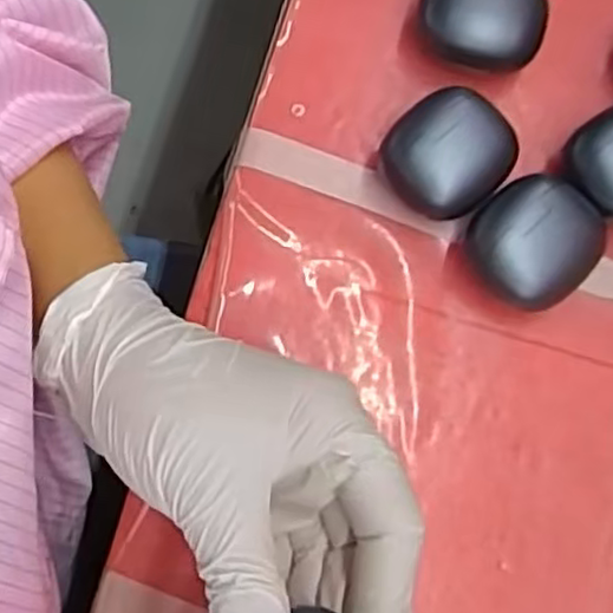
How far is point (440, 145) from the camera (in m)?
0.33
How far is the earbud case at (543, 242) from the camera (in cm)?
34.2
